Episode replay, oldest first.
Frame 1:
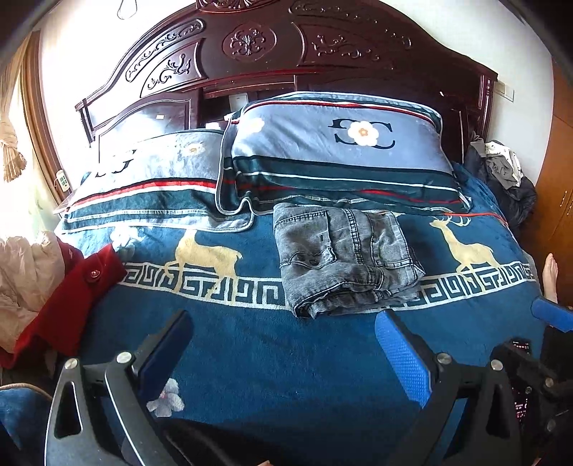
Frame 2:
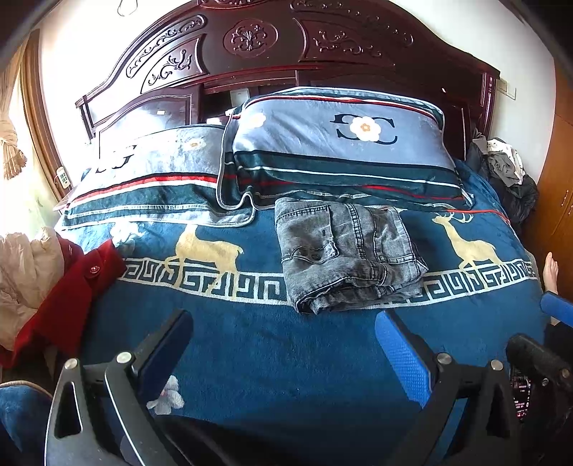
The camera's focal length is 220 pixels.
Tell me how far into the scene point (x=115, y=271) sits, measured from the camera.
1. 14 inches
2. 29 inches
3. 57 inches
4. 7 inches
1. 14 inches
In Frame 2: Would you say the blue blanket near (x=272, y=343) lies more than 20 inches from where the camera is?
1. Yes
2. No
2. No
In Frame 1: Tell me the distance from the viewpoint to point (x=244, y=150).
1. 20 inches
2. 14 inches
1. 20 inches
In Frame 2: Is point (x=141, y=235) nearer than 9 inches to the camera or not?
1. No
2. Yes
1. No
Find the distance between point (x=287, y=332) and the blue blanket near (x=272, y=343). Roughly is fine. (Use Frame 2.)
1 inch.
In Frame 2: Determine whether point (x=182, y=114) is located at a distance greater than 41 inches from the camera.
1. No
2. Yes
1. No
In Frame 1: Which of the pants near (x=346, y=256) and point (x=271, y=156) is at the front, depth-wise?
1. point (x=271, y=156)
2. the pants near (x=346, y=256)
2. the pants near (x=346, y=256)
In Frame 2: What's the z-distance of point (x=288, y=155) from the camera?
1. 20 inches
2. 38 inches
1. 20 inches
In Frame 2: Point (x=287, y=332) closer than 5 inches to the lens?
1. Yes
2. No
2. No
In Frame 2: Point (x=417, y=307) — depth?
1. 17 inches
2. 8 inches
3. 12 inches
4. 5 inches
3. 12 inches
